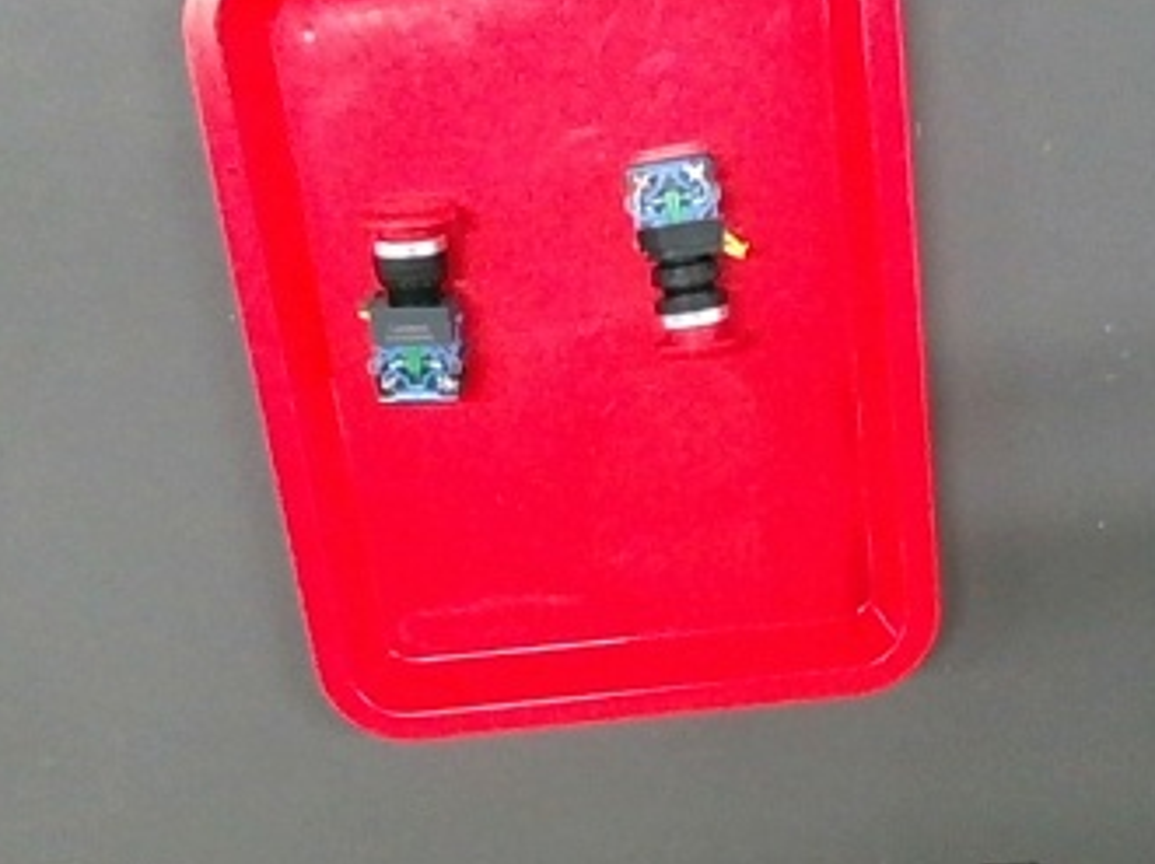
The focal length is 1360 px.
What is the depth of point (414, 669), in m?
0.596
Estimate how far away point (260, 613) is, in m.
0.598
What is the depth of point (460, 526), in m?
0.585
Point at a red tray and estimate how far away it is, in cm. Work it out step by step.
Position in the image: (642, 519)
Edge pixels: (251, 344), (915, 266)
Size in pixels = √((915 − 251)² + (344 − 266)²) = 669 px
Real size ≈ 26.5 cm
Depth = focal length × real size ÷ size in pixels = 1360 × 26.5 ÷ 669 = 53.9 cm
